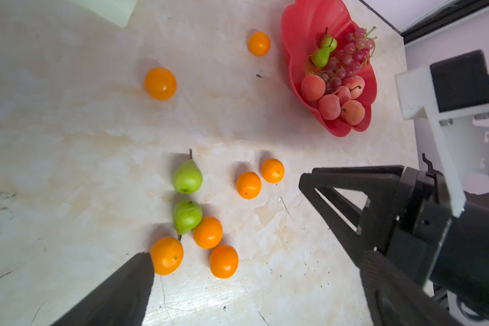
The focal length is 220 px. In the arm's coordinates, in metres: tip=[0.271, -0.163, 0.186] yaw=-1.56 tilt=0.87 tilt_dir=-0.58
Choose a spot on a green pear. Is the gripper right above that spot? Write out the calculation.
Green pear: pixel (186, 177)
Going straight down, the gripper lands at: (161, 224)
Gap right in the image ≈ 0.015 m
Gap up in the image ≈ 0.045 m
Image right, in the arm's axes = (cos(yaw), sin(yaw)) = (cos(-1.56), sin(-1.56)) = (0.011, -1.000)
Image up, in the arm's axes = (-sin(yaw), cos(yaw)) = (1.000, 0.011)
Move = gap right * image right + gap up * image up = 0.015 * (0.011, -1.000) + 0.045 * (1.000, 0.011) = (0.045, -0.015) m
New position = tip + move = (0.271, -0.163) + (0.045, -0.015) = (0.316, -0.178) m
Distance to move = sqrt(0.045^2 + (-0.015)^2) = 0.047 m
Lined up (within 0.02 m)? 0.047 >= 0.02, so no
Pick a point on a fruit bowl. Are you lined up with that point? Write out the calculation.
Fruit bowl: pixel (318, 13)
Going straight down, the gripper lands at: (161, 224)
Gap right in the image ≈ 0.240 m
Gap up in the image ≈ 0.333 m
Image right, in the arm's axes = (cos(yaw), sin(yaw)) = (cos(-1.56), sin(-1.56)) = (0.011, -1.000)
Image up, in the arm's axes = (-sin(yaw), cos(yaw)) = (1.000, 0.011)
Move = gap right * image right + gap up * image up = 0.240 * (0.011, -1.000) + 0.333 * (1.000, 0.011) = (0.336, -0.236) m
New position = tip + move = (0.271, -0.163) + (0.336, -0.236) = (0.607, -0.399) m
Distance to move = sqrt(0.336^2 + (-0.236)^2) = 0.411 m
Lined up (within 0.02 m)? 0.411 >= 0.02, so no
